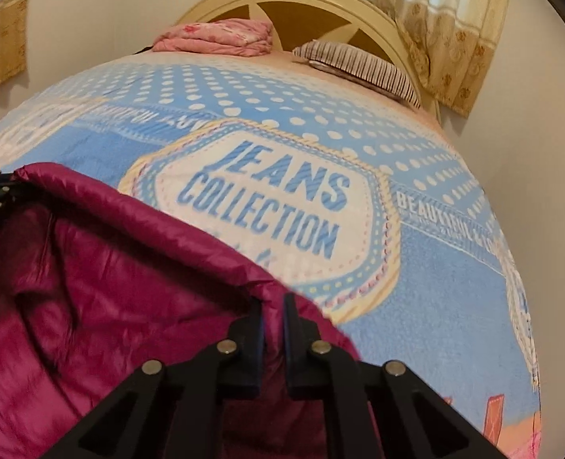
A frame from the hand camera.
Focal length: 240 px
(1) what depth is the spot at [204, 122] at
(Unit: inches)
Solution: roughly 13.9 in
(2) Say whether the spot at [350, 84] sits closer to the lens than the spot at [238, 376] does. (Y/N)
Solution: N
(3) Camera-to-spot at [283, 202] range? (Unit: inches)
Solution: roughly 10.5 in
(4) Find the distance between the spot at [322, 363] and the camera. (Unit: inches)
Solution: roughly 2.6 in
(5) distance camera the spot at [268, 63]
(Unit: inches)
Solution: roughly 32.6 in
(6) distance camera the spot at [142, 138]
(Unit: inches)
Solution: roughly 11.5 in
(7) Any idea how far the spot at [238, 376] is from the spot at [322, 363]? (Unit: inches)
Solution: roughly 1.0 in
